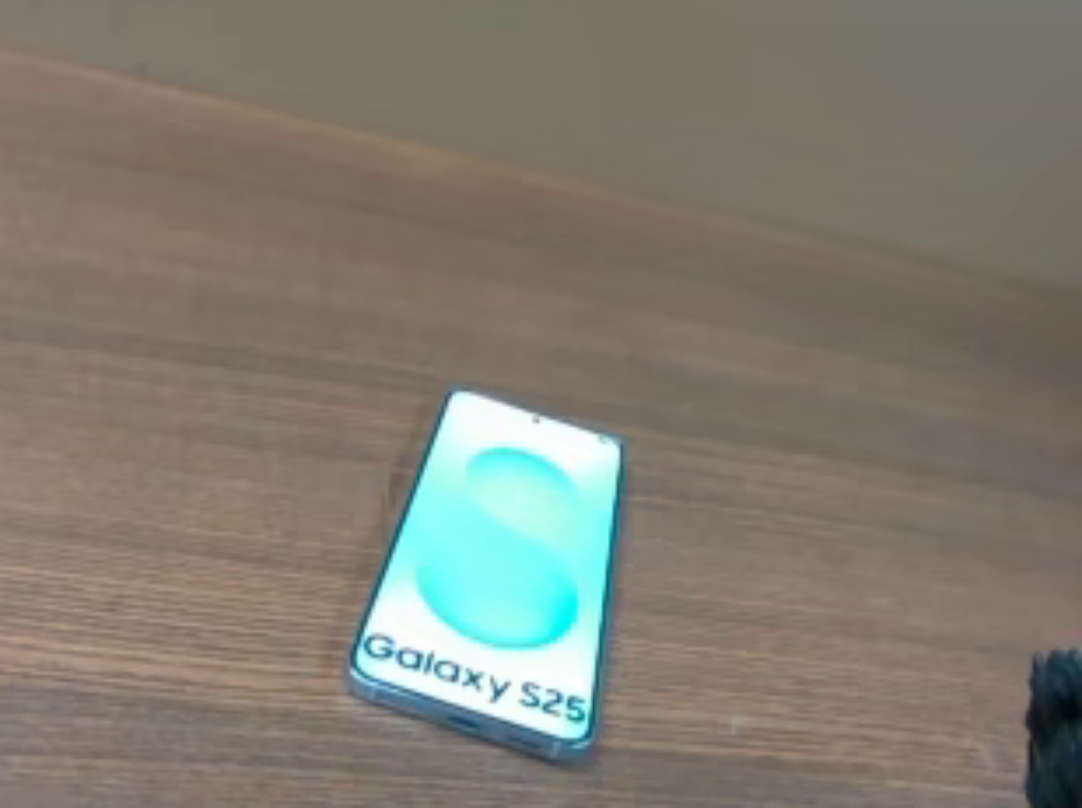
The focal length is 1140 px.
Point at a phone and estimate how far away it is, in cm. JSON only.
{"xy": [477, 648], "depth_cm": 31.9}
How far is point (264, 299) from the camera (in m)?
0.446
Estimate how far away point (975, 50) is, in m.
0.636
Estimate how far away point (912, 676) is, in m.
0.373
